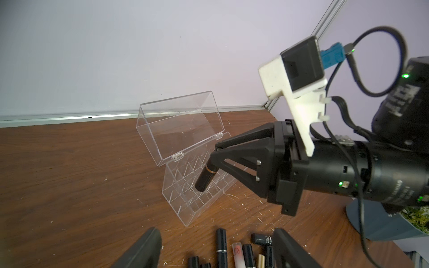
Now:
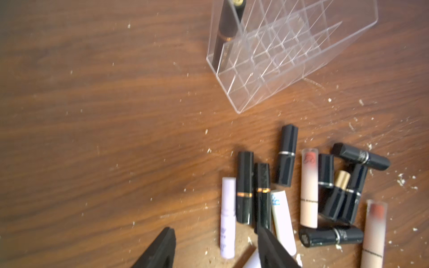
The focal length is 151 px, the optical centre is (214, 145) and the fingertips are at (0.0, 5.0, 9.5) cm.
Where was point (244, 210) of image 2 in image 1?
out of view
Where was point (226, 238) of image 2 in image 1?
out of view
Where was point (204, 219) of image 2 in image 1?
out of view
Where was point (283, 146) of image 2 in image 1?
[218, 246]
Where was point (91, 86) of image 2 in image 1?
[67, 230]
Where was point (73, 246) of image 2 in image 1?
out of view
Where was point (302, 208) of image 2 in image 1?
out of view
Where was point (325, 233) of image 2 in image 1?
out of view
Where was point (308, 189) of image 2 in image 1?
out of view
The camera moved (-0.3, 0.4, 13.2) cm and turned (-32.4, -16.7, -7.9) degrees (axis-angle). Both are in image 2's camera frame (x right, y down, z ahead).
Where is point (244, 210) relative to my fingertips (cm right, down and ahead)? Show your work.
Match in image 1: out of view, so can't triangulate
Depth by eye ≈ 17.4 cm
Right of the camera ≈ 3.5 cm
Down from the camera ≈ 7.0 cm
From the fingertips = (right, down, depth) − fingertips = (3.5, 7.0, 17.4) − (0.0, 5.0, 9.5) = (3.5, 2.0, 7.9) cm
Between the fingers? no
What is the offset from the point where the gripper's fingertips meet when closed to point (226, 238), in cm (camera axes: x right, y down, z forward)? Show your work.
Match in image 1: out of view, so can't triangulate
Depth by eye ≈ 17.0 cm
Right of the camera ≈ 1.4 cm
Down from the camera ≈ 9.7 cm
From the fingertips = (right, down, depth) − fingertips = (1.4, 9.7, 17.0) − (0.0, 5.0, 9.5) = (1.4, 4.7, 7.5) cm
Between the fingers? no
